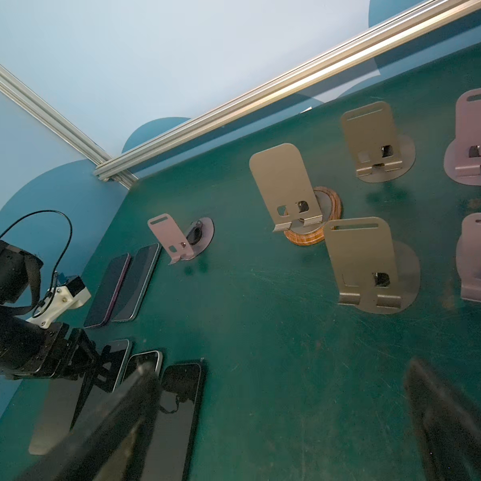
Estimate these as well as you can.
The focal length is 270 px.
How far forward, along the gripper's axis, is the black phone at column 169, row 451 from the tips of the jaws, in cm? Roughly is fine.
11 cm.
In this wrist-cam shot, is the black phone at column 169, row 451 on the left or the right side of the fingers?
Left.
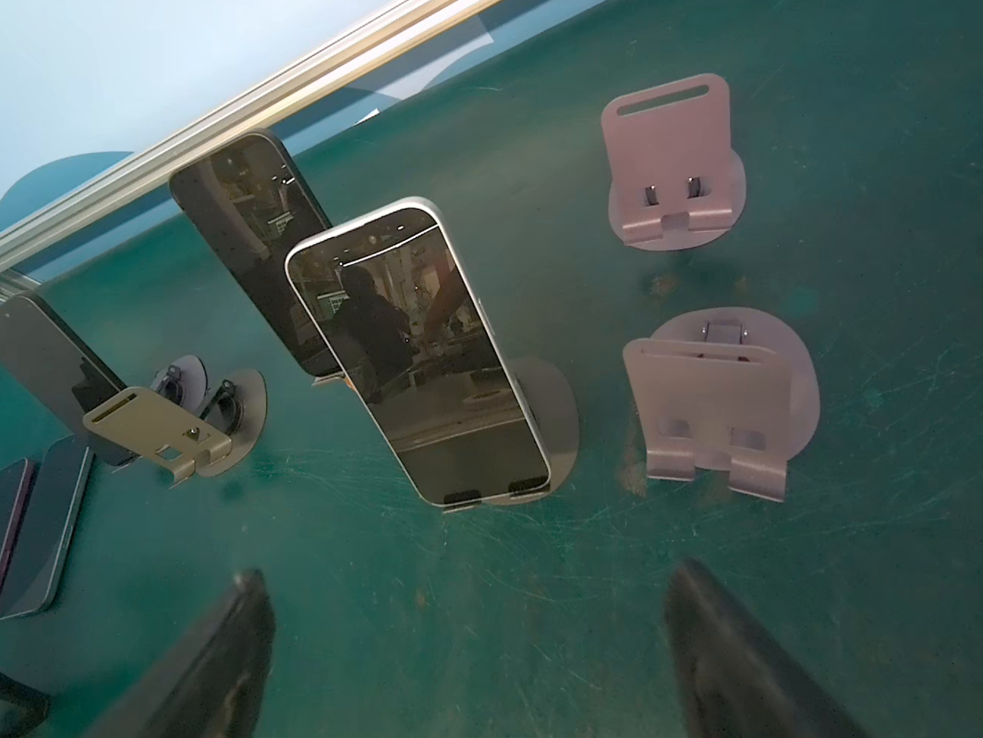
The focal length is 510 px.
How far forward, along the gripper's axis, is the grey stand at column 724, row 378 from the tips of the jaws, in cm? Roughly is fine.
10 cm.
In this wrist-cam shot, is the dark phone at column 239, row 192 on the left or the right side of the fingers?
Left.
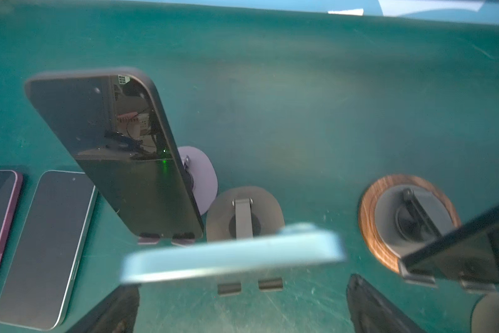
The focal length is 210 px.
How far forward, along the gripper's axis, is the pink-rimmed phone at column 1, row 186 from the tips of the jaws, in cm? Roughly is fine.
15 cm.
In this wrist-cam shot, is the pink-rimmed phone at column 1, row 186 on the left or the right side of the fingers?
Left.
